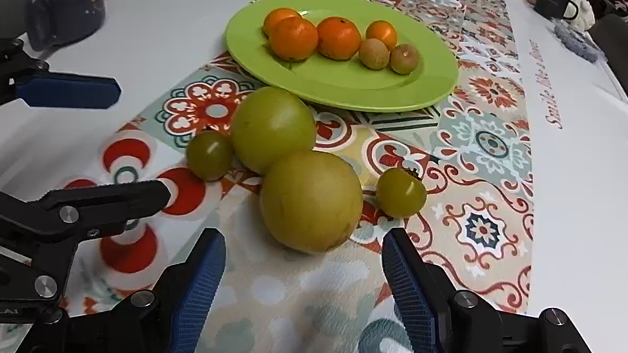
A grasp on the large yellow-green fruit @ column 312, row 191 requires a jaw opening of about 46 mm.
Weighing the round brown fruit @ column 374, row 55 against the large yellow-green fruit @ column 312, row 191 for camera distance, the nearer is the large yellow-green fruit.
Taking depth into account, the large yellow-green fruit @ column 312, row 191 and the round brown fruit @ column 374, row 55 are 171 mm apart.
